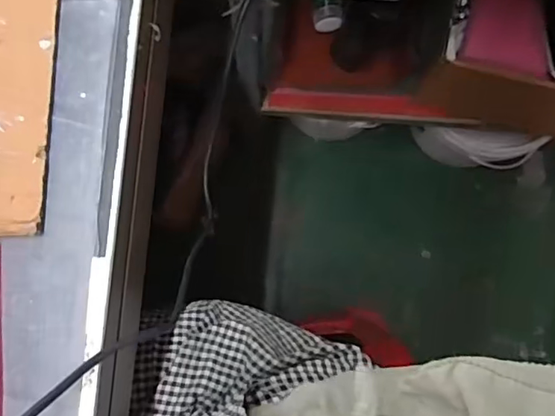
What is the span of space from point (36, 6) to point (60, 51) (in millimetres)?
39

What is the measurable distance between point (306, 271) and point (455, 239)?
296 mm

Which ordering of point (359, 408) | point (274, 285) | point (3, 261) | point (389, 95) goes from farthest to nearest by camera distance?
point (274, 285), point (389, 95), point (3, 261), point (359, 408)

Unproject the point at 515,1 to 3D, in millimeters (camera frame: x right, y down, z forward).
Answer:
(265, -232, 715)

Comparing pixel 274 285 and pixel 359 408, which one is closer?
pixel 359 408

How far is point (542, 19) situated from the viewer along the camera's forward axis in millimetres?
706

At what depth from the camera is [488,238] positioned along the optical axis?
115.1cm

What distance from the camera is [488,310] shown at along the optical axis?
3.689 ft

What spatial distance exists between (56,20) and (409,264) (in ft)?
3.031

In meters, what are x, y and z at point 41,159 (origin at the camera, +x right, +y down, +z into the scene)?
(-0.170, -0.035, 0.372)

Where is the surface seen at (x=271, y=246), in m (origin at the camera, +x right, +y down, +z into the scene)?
(-0.018, 0.084, 1.140)

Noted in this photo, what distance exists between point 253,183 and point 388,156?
29.1 cm

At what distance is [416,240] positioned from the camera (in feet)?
3.851

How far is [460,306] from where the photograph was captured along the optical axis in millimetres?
1136

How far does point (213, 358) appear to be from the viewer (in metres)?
0.506

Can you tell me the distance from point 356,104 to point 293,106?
0.096 meters

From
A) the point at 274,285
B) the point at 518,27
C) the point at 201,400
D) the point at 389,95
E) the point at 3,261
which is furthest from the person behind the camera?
the point at 274,285

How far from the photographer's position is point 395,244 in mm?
1177

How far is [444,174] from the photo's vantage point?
1177 mm

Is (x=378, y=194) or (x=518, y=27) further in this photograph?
(x=378, y=194)

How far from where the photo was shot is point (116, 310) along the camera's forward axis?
387 mm

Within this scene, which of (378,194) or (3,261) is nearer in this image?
(3,261)

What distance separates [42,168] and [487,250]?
96.8 centimetres
